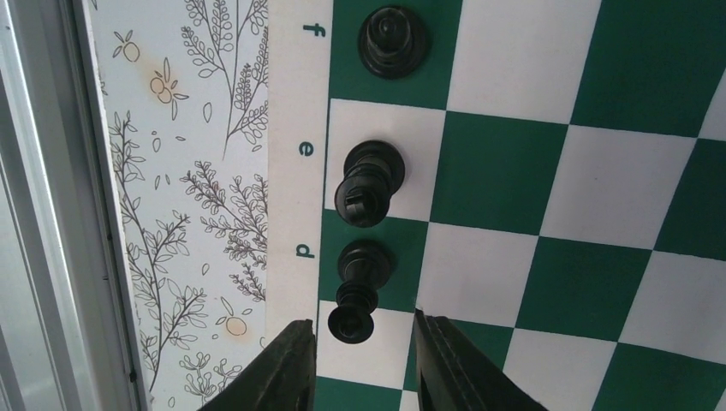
Prompt: Tell me the distance from the viewpoint to the surface at <145, 390>. (Unit: inches) Round it.
Response: 7 inches

Prompt: Depth reading at the surface at <668, 281> (inches)? Round it.
Response: 5 inches

Prompt: What's the camera's distance to the surface at <686, 82> (inches)? Round it.
Response: 4 inches

